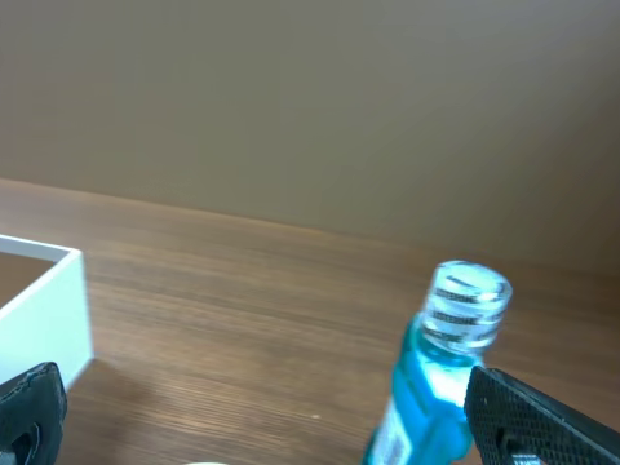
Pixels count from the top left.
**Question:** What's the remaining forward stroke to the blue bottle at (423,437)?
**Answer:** About 61 mm

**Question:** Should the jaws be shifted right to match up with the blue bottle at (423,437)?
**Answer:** Yes

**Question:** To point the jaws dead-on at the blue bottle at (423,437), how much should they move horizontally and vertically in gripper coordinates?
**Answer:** Right: 66 mm / down: 91 mm

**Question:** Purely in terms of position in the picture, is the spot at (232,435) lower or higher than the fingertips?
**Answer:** Lower

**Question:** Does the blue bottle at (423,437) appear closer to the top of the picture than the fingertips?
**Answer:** No

